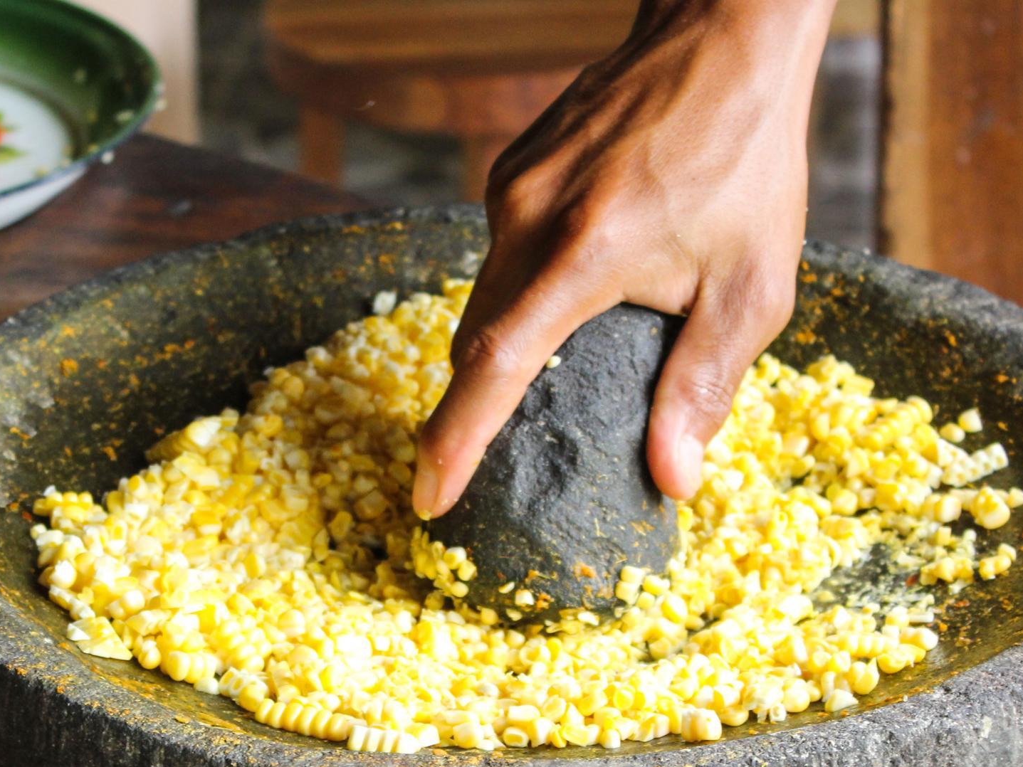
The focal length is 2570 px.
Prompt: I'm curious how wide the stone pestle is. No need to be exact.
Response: 7 centimeters

